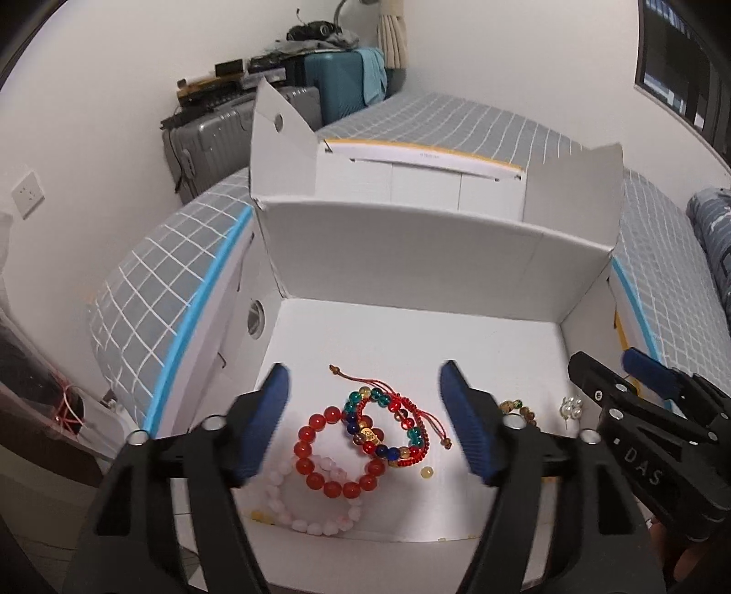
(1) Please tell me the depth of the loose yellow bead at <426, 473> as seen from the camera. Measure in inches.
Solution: 7.4 inches.
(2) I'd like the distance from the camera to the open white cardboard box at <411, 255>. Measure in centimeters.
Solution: 23.2 centimeters.
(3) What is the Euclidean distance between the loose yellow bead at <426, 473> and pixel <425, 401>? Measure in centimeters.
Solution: 6.4 centimeters.
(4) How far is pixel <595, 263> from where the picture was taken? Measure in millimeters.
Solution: 201 millimeters.
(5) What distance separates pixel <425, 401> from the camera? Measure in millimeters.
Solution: 228 millimeters.
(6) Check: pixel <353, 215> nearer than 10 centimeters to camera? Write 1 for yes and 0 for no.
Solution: 0
